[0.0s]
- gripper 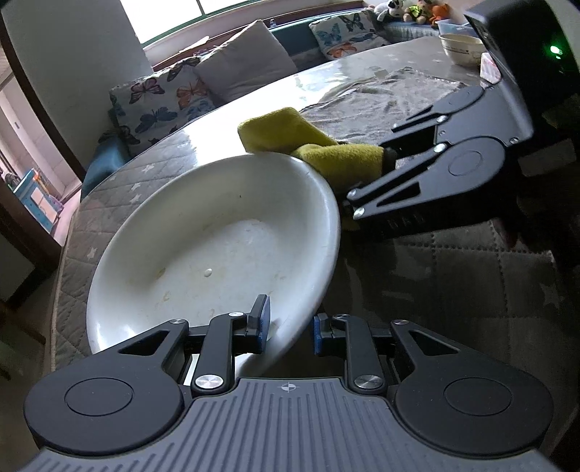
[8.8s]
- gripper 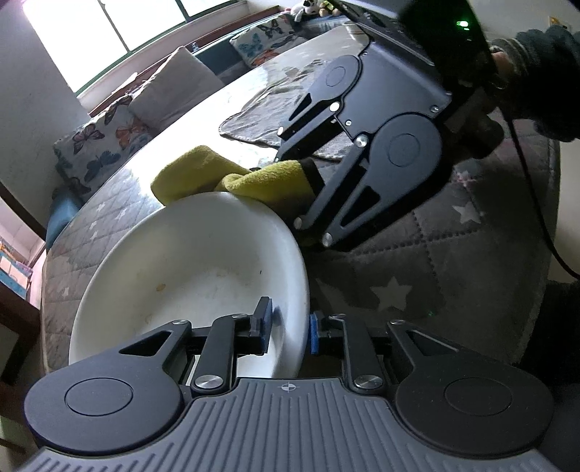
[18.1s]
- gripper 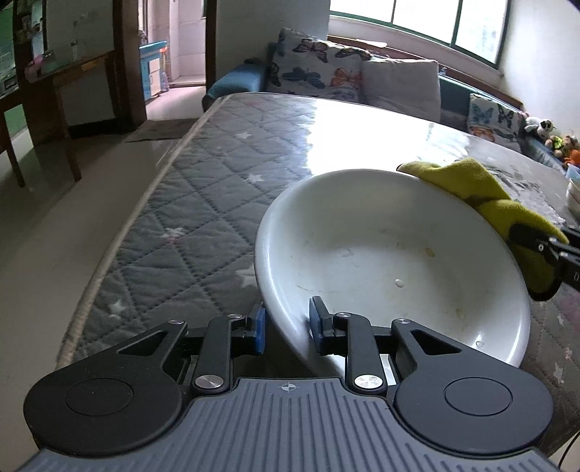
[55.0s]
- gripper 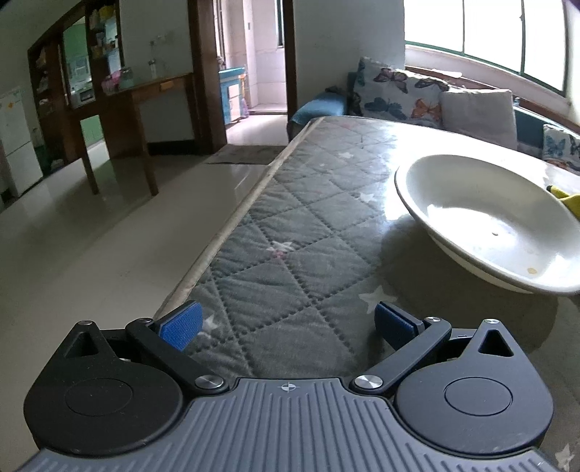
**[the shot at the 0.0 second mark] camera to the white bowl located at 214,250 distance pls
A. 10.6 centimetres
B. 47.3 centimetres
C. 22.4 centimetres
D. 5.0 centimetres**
C

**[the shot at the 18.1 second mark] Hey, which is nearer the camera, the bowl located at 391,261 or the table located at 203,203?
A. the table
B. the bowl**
B

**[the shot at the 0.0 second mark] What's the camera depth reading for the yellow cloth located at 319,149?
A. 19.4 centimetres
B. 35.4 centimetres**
A

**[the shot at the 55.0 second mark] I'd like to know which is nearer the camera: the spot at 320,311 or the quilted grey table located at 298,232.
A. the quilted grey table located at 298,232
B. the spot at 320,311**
B

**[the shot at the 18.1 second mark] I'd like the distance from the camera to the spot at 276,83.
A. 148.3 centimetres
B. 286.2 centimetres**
A

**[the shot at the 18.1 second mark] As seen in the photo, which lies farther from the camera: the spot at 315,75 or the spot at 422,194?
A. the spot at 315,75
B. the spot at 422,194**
A

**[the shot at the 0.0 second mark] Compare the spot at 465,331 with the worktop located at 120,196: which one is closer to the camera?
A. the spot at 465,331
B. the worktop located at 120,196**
A

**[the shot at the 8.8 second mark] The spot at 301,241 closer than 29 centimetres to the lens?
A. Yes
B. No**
A

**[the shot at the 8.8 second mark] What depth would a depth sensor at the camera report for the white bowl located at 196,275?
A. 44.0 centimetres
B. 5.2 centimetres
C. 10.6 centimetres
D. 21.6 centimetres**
D

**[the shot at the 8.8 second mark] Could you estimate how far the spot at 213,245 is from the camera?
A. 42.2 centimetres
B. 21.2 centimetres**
B

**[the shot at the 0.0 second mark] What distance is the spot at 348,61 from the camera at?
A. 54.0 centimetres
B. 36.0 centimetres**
A

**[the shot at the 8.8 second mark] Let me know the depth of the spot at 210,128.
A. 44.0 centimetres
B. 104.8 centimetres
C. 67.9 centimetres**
A

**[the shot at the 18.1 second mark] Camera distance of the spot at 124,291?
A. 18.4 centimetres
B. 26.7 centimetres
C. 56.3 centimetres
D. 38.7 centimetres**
A

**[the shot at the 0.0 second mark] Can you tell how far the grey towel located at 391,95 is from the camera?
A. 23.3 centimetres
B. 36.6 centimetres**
B

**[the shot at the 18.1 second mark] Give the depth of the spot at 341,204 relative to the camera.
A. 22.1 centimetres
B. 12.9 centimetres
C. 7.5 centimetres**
A

